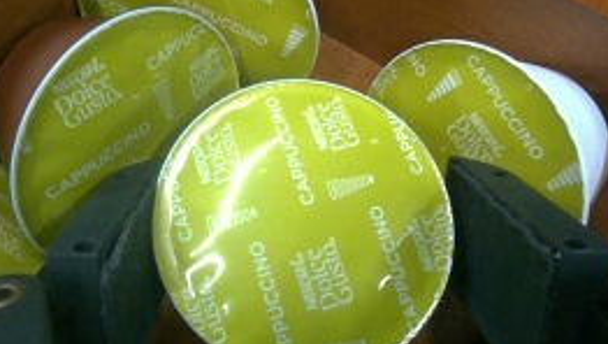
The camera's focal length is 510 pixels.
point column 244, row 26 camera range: 10.3cm
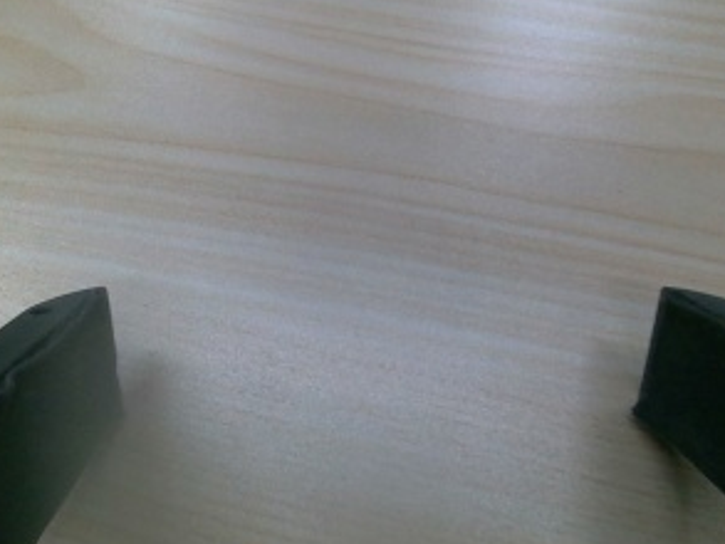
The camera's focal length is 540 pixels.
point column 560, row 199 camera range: 11.9cm
